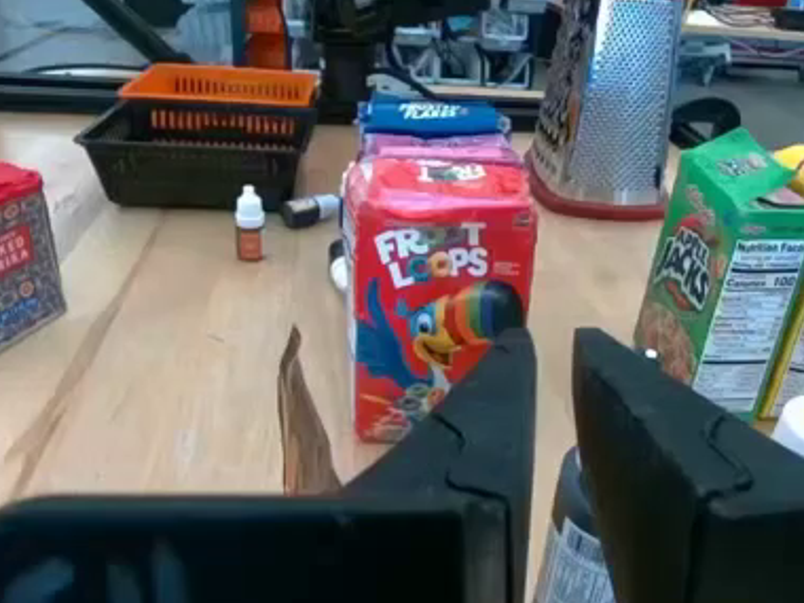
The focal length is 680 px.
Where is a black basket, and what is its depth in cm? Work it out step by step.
Location: (178, 153)
Edges: (87, 151), (298, 158)
Span in pixels = √((298 - 87)² + (158 - 151)²) = 211 px
True span ≈ 14.1 cm
Distance = focal length · true span / span in pixels = 680 · 14.1 / 211 = 45.4 cm
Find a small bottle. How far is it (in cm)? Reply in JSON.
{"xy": [250, 221], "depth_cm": 43.5}
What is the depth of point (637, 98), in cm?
53.2
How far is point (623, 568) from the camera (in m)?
0.08
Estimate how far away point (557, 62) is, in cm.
59.1
